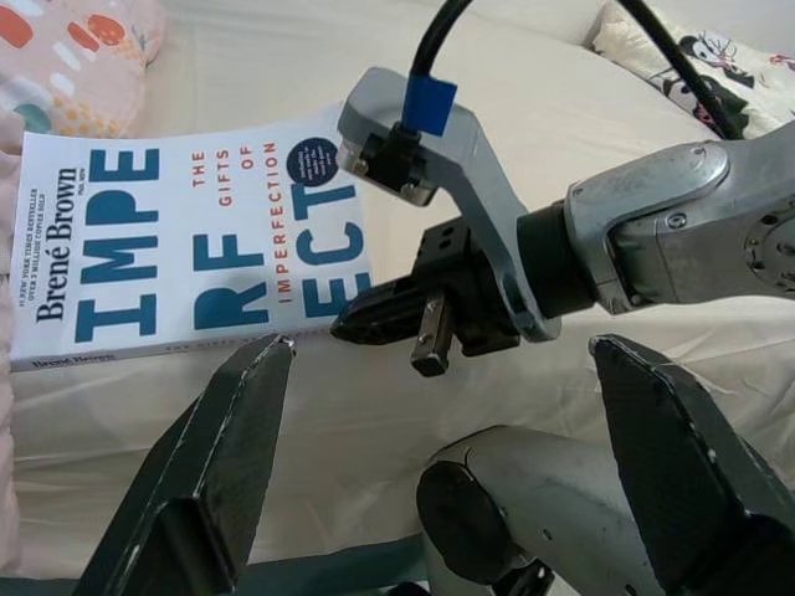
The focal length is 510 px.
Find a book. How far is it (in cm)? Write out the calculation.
Position in the image: (216, 239)
Edges: (13, 252), (362, 222)
Apparent span = sqrt((362 - 13)^2 + (252 - 222)^2) = 350 px
True span: about 19.6 cm
Depth = focal length * true span / apparent span = 510 * 19.6 / 350 = 28.6 cm
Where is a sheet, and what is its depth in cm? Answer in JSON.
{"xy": [65, 412], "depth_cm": 26.3}
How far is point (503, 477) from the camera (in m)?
0.322
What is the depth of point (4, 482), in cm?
22.2
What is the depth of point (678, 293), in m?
0.198
